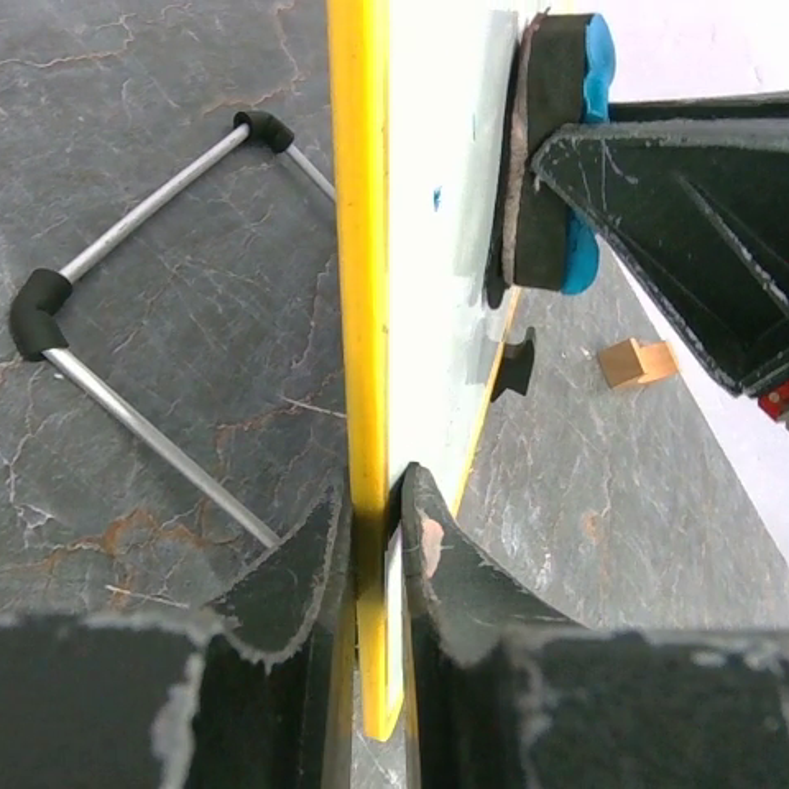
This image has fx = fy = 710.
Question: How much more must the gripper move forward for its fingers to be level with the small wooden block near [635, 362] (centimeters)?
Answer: 22.3 cm

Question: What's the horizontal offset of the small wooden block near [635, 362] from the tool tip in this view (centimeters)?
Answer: Right 16.1 cm

